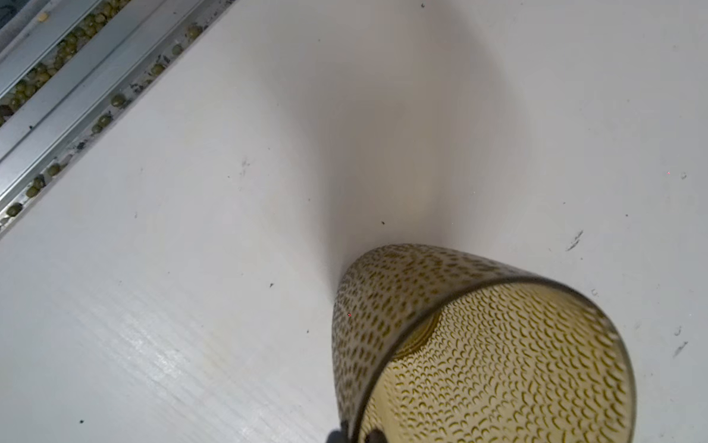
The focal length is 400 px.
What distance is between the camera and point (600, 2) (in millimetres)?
194

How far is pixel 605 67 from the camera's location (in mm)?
199

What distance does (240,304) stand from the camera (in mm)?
178

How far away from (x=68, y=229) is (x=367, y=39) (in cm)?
14.3

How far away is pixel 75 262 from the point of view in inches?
6.39

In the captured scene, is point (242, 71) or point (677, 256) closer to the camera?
point (242, 71)

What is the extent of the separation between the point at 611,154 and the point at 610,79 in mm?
35

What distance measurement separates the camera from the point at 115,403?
17.3 centimetres

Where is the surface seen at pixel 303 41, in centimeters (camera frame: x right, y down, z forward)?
(-2.1, -7.1, 16.9)

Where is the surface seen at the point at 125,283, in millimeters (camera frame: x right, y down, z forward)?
(-95, 24, 167)

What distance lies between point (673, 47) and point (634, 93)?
31 millimetres

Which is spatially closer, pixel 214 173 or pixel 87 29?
pixel 214 173

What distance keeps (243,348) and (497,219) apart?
133 millimetres

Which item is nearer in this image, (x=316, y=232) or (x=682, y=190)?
(x=316, y=232)

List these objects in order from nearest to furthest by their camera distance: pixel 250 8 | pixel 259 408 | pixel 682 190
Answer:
pixel 250 8, pixel 259 408, pixel 682 190

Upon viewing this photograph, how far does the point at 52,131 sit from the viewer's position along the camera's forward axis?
0.188m

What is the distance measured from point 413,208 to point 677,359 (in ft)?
0.604

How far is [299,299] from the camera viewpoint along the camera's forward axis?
18.3 cm

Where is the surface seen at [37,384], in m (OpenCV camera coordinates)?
(-0.130, 0.063, 0.166)

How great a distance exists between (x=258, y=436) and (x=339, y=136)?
13.5cm

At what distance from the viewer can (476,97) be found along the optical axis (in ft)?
0.615

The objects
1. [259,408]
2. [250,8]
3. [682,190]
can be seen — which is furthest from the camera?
[682,190]

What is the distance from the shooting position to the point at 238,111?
167mm
